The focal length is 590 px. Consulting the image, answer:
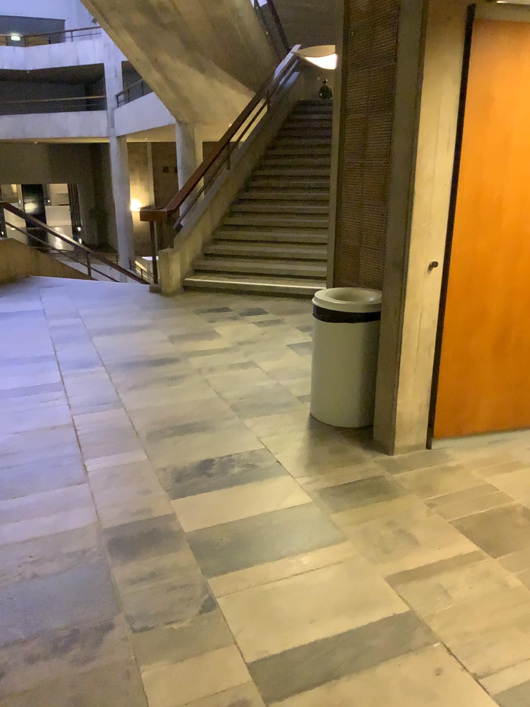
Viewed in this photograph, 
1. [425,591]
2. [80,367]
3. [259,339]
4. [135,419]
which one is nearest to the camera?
[425,591]

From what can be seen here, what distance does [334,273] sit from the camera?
3.87m

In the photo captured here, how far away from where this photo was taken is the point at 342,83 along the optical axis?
354 cm

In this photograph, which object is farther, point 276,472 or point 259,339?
point 259,339

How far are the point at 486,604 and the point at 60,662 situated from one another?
139 cm

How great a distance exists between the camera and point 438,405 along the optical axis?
3.08m

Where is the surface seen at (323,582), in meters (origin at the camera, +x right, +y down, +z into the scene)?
(0.21, 0.85, 2.11)

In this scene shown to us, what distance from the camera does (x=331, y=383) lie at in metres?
3.28

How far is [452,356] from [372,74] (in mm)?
1708

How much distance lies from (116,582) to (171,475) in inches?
30.2

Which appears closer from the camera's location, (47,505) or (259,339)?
(47,505)

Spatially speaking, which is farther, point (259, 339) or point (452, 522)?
point (259, 339)

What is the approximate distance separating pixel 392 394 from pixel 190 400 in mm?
1352

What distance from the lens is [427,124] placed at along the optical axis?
8.61 feet

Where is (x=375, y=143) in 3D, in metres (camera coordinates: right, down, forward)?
(0.66, -1.20, 3.48)

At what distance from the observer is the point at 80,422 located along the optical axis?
11.1 feet

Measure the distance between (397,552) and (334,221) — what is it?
2.20 metres

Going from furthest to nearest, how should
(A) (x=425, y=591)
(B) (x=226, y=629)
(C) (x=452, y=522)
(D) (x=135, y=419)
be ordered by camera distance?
(D) (x=135, y=419) → (C) (x=452, y=522) → (A) (x=425, y=591) → (B) (x=226, y=629)

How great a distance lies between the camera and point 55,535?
236 cm

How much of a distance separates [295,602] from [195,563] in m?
0.41

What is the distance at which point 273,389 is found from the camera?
3.91m

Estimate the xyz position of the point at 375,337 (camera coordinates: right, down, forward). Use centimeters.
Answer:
(60, -5, 313)

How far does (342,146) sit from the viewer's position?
143 inches
